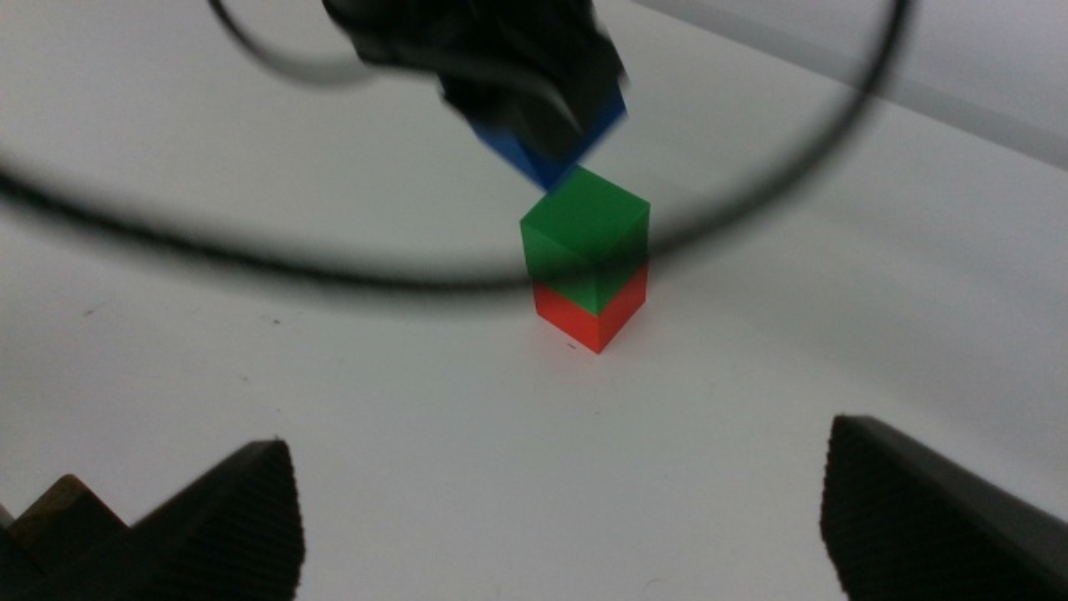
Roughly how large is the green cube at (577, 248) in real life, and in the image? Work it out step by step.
True span: about 6.6 cm
Opposite edges: (554, 288), (616, 185)
Span in pixels = sqrt((616 - 554)^2 + (288 - 185)^2) = 120 px
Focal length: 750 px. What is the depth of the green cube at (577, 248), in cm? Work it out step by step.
Distance = focal length * true span / span in pixels = 750 * 6.6 / 120 = 41.2 cm
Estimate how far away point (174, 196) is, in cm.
53.4
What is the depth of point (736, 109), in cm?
54.5
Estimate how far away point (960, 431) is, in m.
0.42
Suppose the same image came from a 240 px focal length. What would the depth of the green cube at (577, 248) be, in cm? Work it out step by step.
Distance = focal length * true span / span in pixels = 240 * 6.6 / 120 = 13.2 cm
